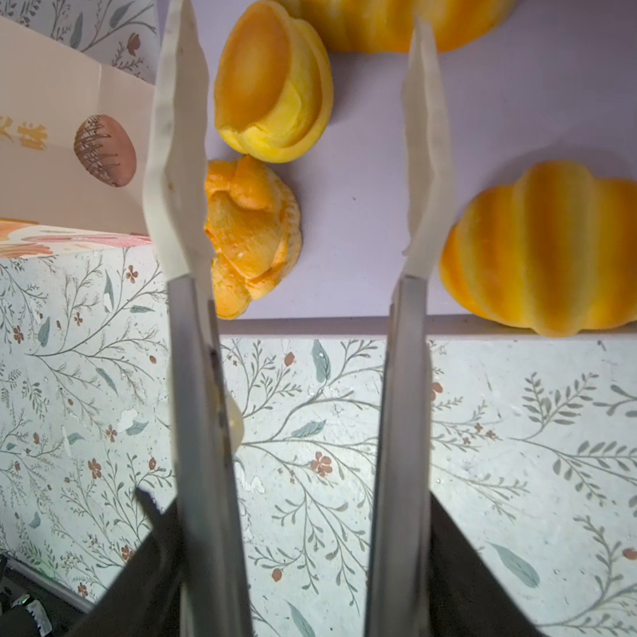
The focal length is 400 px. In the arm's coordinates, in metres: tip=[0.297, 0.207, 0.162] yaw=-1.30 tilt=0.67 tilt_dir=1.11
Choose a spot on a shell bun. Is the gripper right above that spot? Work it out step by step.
Shell bun: pixel (568, 249)
Where the gripper would land: (303, 511)
Error right in the picture ≈ 0.056 m
Error up in the picture ≈ 0.061 m
Picture right, in the arm's axes = (cos(yaw), sin(yaw)) = (cos(-1.30), sin(-1.30)) = (0.267, -0.964)
Picture up, in the arm's axes = (-sin(yaw), cos(yaw)) = (0.964, 0.267)
Move = error right * picture right + error up * picture up = 0.056 * (0.267, -0.964) + 0.061 * (0.964, 0.267) = (0.074, -0.038) m
Goal = tip + move = (0.297, 0.207) + (0.074, -0.038) = (0.371, 0.169) m
Length of the move = sqrt(0.074^2 + (-0.038)^2) = 0.083 m
Lined up (within 0.02 m)? 0.083 >= 0.02, so no
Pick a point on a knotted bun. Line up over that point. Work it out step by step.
Knotted bun: pixel (254, 239)
Where the gripper would land: (303, 511)
Error right in the picture ≈ -0.087 m
Error up in the picture ≈ 0.069 m
Picture right, in the arm's axes = (cos(yaw), sin(yaw)) = (cos(-1.30), sin(-1.30)) = (0.267, -0.964)
Picture up, in the arm's axes = (-sin(yaw), cos(yaw)) = (0.964, 0.267)
Move = error right * picture right + error up * picture up = -0.087 * (0.267, -0.964) + 0.069 * (0.964, 0.267) = (0.043, 0.102) m
Goal = tip + move = (0.297, 0.207) + (0.043, 0.102) = (0.340, 0.309) m
Length of the move = sqrt(0.043^2 + 0.102^2) = 0.111 m
Lined up before the move (within 0.02 m)? 0.111 >= 0.02, so no
